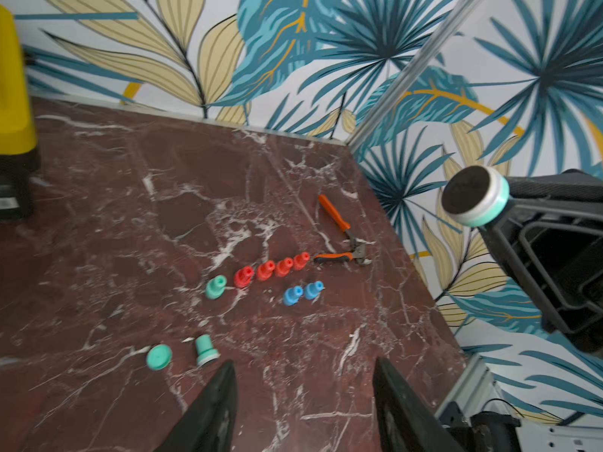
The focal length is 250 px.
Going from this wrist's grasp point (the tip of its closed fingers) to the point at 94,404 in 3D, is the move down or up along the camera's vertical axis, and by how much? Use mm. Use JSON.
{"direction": "down", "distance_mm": 130}

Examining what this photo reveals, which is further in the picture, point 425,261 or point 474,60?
point 425,261

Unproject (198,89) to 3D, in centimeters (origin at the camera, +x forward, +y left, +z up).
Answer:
(54.4, 22.0, 27.3)

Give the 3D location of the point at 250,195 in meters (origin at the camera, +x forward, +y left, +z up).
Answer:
(0.542, 0.108, 0.060)

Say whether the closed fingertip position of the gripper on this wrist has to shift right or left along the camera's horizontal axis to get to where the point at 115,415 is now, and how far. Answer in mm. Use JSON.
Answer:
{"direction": "left", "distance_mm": 205}

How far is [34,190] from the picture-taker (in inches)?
13.39

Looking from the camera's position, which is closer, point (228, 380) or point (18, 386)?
point (228, 380)

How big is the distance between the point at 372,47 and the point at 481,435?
79.3 centimetres

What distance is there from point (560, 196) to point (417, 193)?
715 millimetres

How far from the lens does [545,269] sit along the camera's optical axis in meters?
0.136

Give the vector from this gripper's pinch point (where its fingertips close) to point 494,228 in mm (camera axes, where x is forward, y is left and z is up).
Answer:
(18, -86, 49)

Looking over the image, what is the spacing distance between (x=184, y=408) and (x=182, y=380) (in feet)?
0.092

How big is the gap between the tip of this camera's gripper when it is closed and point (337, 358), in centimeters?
41.2

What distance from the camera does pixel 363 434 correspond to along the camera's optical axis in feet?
1.376

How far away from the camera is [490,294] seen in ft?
2.203

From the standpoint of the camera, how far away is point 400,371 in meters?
0.527

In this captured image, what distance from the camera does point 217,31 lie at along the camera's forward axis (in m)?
0.471

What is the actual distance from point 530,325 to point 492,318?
7.8 cm

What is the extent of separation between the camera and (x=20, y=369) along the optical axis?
0.261 metres

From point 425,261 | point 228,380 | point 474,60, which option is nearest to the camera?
point 228,380

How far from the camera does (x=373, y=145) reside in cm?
89.7

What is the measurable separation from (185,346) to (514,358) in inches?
31.00

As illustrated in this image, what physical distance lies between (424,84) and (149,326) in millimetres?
872

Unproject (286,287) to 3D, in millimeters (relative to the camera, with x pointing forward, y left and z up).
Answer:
(478, 28, -109)

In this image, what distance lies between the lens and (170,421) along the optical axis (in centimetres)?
30.2

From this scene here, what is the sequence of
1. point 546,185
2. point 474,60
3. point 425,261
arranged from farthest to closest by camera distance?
point 425,261 > point 474,60 > point 546,185
